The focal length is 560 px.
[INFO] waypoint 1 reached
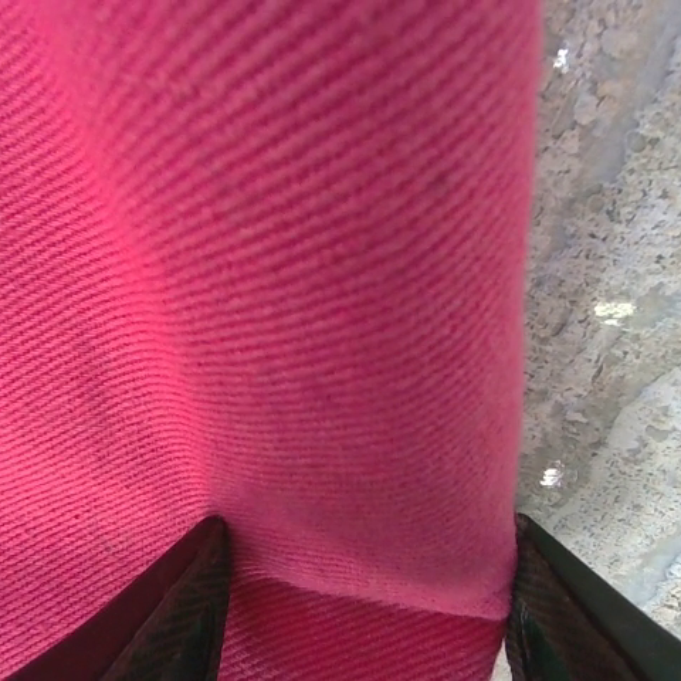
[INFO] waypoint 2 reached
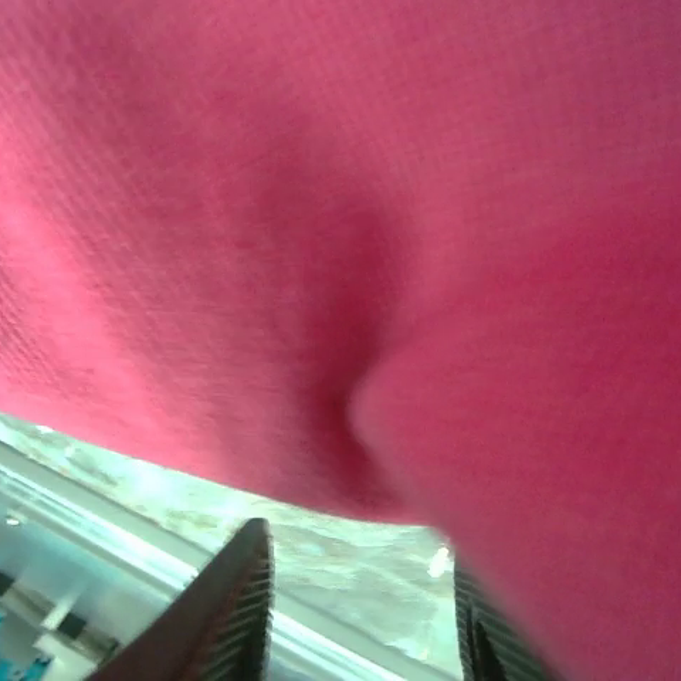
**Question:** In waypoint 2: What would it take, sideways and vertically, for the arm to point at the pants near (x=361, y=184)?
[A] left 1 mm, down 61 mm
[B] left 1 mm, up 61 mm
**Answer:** B

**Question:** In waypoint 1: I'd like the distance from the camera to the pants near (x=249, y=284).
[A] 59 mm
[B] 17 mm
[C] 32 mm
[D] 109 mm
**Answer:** A

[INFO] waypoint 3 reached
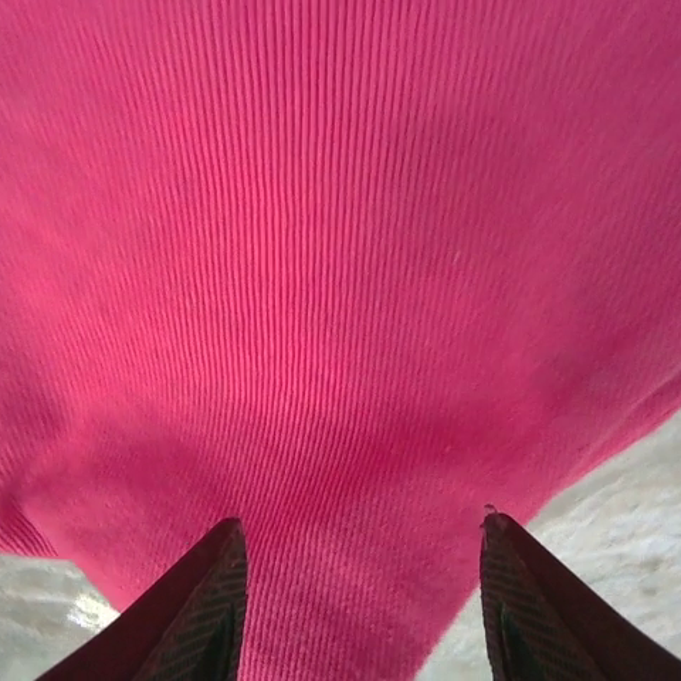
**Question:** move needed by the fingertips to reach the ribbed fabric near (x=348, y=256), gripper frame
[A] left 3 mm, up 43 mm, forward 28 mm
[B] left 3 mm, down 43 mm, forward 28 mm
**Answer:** A

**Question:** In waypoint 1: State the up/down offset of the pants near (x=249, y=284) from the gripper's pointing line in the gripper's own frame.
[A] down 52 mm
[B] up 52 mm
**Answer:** B

